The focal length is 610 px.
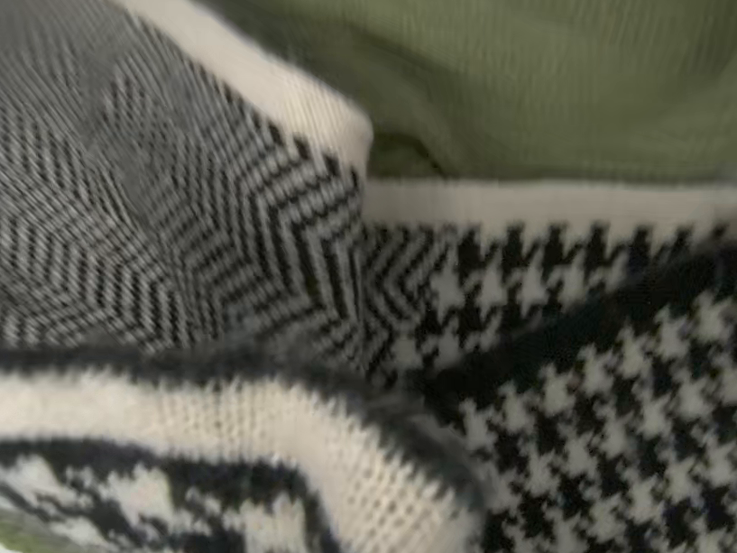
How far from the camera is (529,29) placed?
0.927 ft

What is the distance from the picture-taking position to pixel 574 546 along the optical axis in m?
0.24

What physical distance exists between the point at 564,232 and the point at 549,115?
0.05 m

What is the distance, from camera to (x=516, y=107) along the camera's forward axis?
10.97 inches

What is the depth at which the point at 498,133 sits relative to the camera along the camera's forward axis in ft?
0.91

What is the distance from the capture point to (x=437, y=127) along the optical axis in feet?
0.90

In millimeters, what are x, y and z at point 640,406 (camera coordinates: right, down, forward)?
(112, 50, 250)

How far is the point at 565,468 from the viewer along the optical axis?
249 mm

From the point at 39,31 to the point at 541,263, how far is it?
0.827 ft

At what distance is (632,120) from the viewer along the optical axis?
0.28m

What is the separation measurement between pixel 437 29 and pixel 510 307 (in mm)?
124

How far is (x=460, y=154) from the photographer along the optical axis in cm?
27.5

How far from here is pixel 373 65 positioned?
0.924 feet

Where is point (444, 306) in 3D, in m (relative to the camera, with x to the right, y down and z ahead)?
(0.032, 0.012, 0.260)

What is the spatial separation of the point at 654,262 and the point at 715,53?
0.09 m

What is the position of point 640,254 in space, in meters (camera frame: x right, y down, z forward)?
(0.116, -0.008, 0.260)

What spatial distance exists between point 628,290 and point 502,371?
6.2cm
